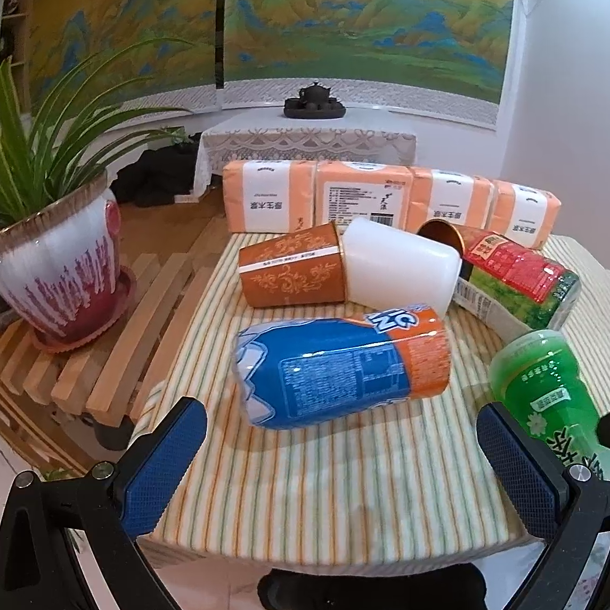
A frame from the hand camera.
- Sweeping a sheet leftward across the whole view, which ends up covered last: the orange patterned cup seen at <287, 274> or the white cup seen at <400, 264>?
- The orange patterned cup.
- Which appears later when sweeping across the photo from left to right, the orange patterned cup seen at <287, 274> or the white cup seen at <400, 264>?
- The white cup.
